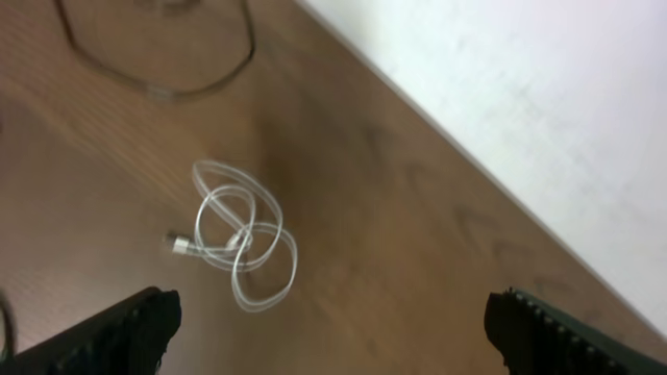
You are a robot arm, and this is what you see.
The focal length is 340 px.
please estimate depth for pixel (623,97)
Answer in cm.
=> 38.0 cm
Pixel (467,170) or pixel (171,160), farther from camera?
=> pixel (467,170)
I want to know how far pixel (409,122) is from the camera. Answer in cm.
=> 54.6 cm
